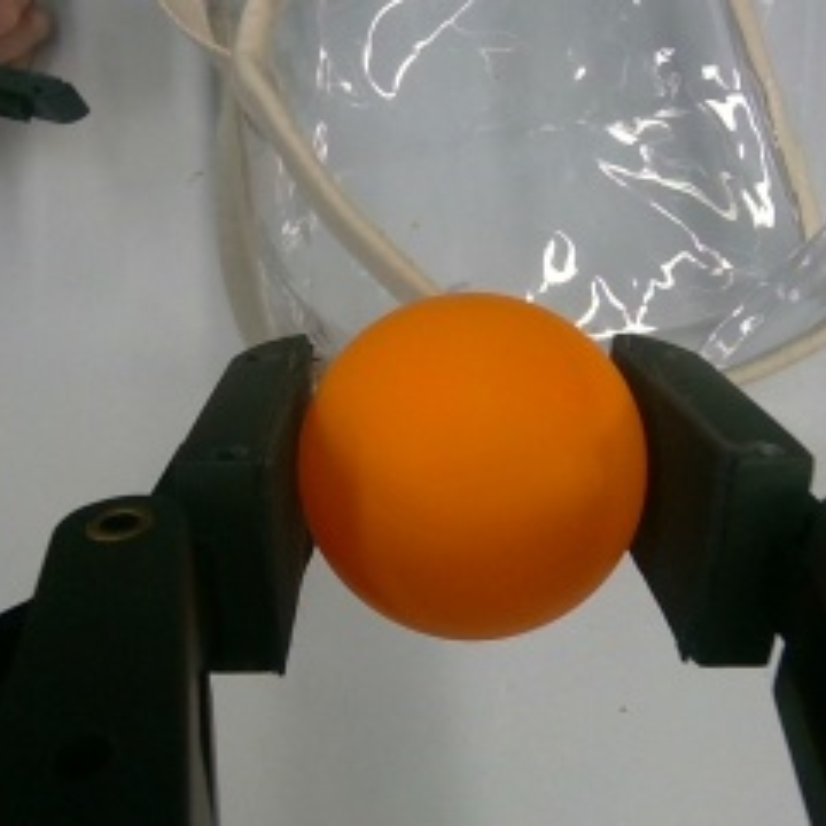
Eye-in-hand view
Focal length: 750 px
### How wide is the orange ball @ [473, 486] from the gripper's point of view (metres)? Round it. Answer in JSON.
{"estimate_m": 0.04}

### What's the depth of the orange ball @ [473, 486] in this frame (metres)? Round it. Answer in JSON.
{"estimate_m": 0.08}

